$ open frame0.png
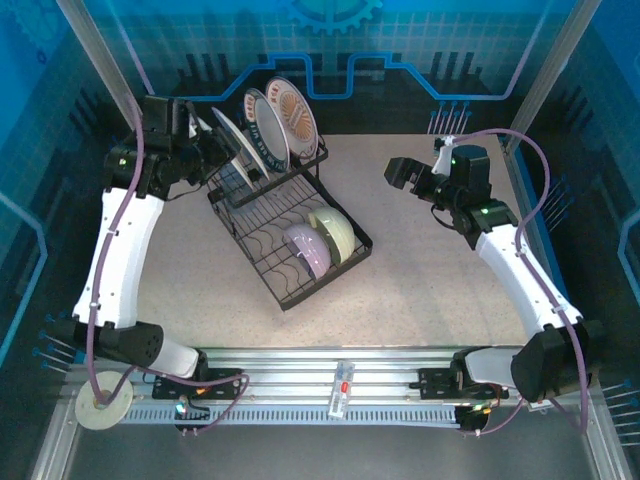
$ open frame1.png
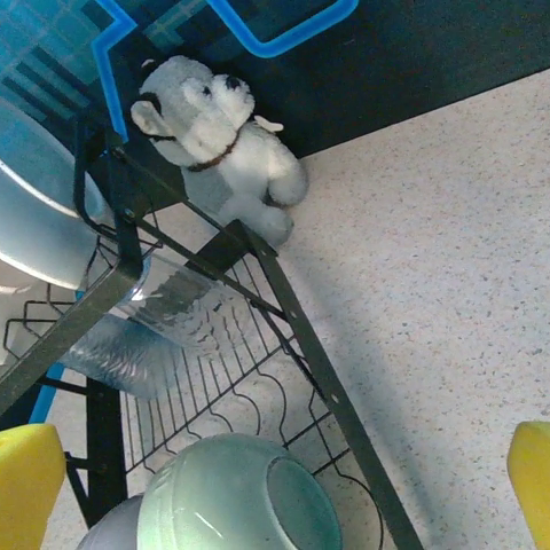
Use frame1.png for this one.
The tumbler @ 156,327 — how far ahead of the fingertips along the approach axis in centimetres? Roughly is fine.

About 32 cm.

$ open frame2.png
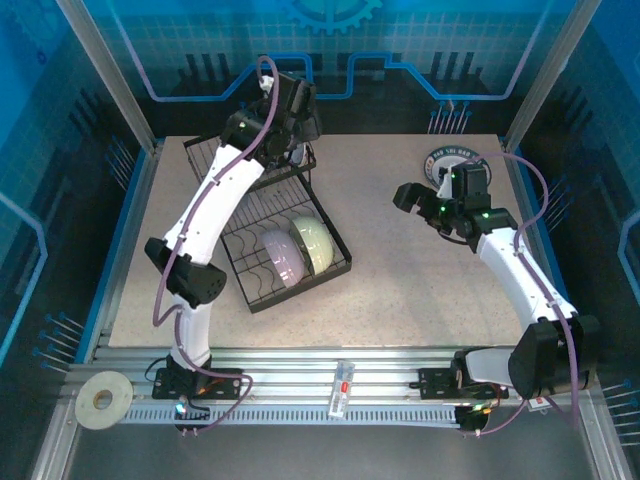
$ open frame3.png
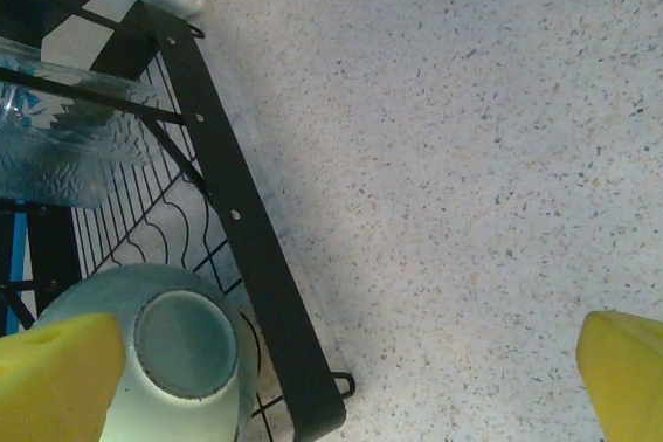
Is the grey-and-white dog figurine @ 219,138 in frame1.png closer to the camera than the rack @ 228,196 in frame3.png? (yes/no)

No.

